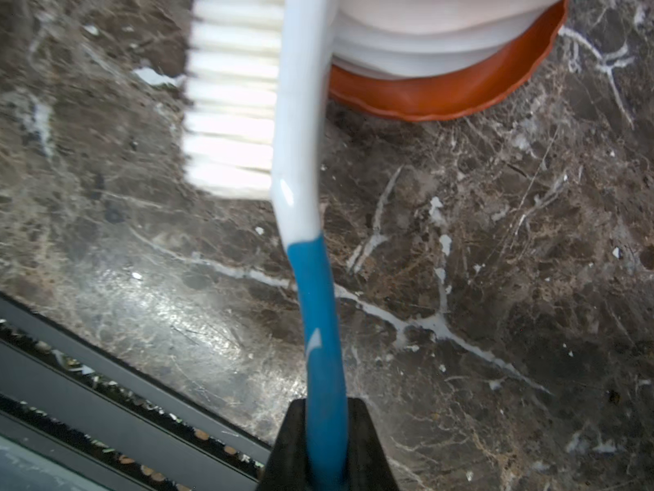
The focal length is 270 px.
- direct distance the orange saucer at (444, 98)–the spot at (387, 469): 18.3 cm
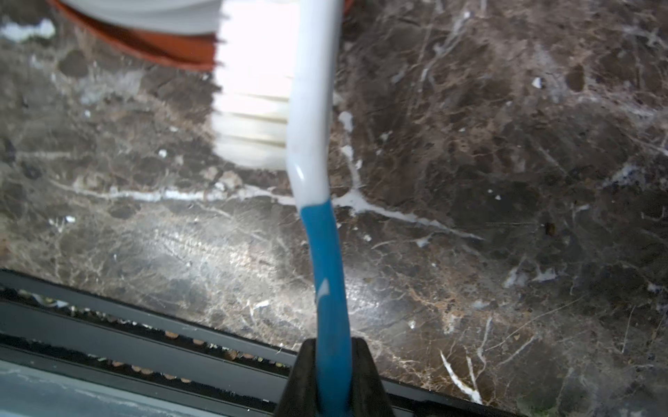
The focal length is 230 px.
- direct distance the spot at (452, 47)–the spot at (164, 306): 25.3 cm
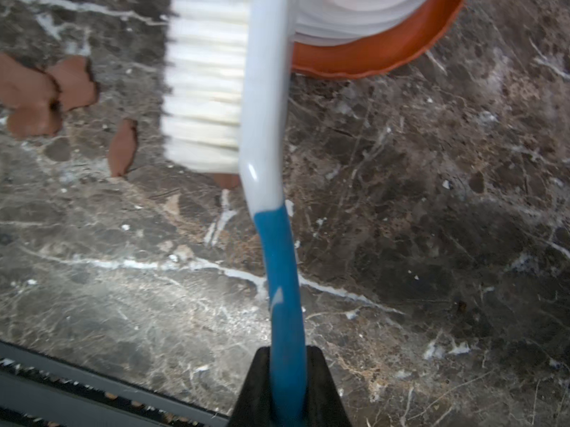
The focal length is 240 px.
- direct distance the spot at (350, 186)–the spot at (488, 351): 18.3 cm
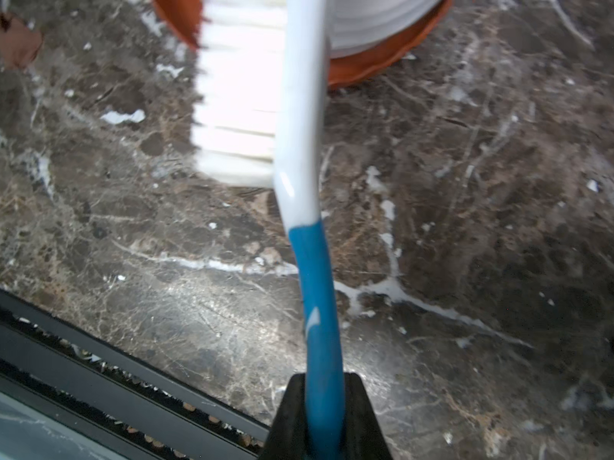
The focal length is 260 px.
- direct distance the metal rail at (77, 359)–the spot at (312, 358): 20.3 cm
